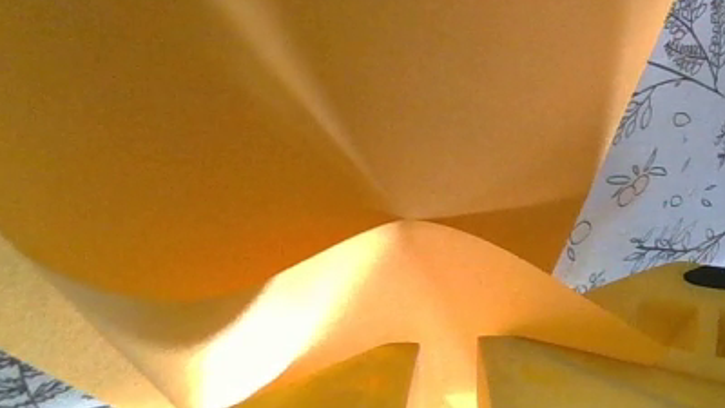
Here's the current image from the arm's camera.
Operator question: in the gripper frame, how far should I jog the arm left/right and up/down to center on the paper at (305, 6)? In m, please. The gripper should go 0.017 metres left and 0.048 metres up.
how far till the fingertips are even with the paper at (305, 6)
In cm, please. That'd be 0.9 centimetres.
